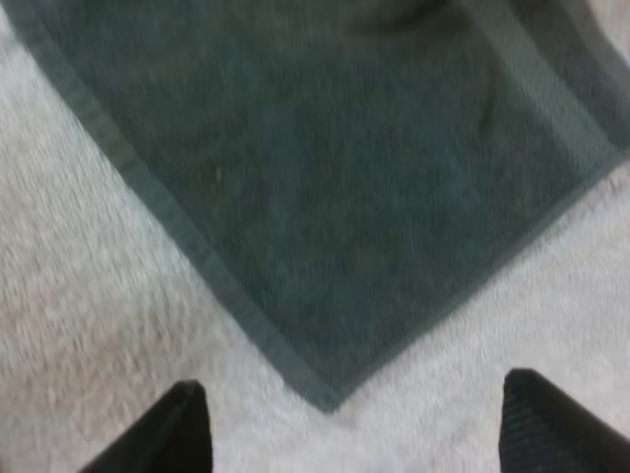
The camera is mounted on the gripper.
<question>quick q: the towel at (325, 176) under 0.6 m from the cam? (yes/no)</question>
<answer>Yes</answer>
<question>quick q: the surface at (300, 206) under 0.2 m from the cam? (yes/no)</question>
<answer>No</answer>
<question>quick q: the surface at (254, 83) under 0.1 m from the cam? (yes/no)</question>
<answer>No</answer>
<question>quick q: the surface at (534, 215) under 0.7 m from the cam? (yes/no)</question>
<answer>Yes</answer>
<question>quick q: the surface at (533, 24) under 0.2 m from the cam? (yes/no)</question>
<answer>No</answer>
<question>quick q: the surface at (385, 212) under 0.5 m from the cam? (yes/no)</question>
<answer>Yes</answer>
